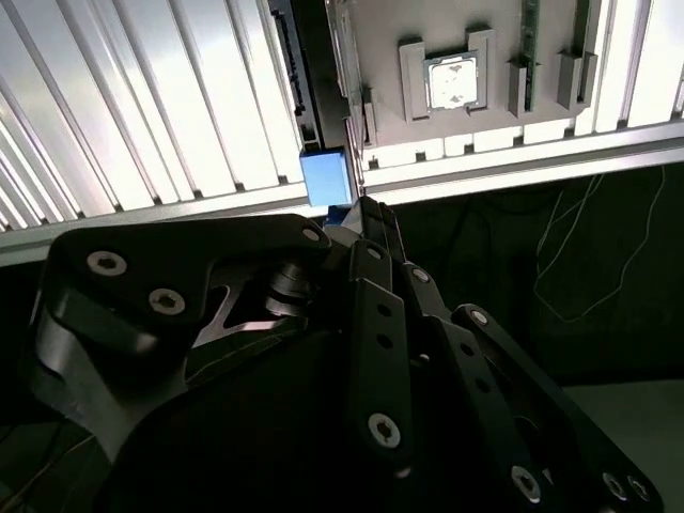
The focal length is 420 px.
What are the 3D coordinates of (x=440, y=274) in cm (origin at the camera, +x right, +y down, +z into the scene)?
(34.4, 6.8, 145.5)

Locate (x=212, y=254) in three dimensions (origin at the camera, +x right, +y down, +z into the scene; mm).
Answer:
(-27, 0, 89)

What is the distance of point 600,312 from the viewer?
1.55 metres

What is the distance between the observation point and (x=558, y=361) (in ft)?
5.53

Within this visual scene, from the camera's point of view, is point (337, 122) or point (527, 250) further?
point (527, 250)

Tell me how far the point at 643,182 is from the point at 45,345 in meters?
1.56

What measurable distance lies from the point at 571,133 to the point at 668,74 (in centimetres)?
7.3

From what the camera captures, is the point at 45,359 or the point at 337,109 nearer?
the point at 45,359

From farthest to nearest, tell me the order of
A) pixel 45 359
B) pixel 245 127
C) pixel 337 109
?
pixel 245 127
pixel 337 109
pixel 45 359

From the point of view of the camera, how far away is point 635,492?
80mm

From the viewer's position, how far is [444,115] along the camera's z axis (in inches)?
12.75

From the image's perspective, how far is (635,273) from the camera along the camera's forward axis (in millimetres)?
1448

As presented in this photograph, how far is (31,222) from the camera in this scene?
40.4 cm

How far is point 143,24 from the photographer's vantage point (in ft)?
1.00

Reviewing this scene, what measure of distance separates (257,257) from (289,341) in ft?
0.08

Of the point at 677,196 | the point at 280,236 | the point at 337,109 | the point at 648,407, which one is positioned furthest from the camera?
the point at 648,407

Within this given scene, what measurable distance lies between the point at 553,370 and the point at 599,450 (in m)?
1.87

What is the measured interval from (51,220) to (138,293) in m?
0.41

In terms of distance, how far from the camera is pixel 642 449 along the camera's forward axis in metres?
1.53

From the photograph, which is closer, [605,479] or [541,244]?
[605,479]

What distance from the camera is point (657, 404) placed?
1.65 meters

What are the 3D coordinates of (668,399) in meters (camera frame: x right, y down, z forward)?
(1.300, 0.575, 1.657)

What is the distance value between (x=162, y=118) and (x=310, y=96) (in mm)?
215
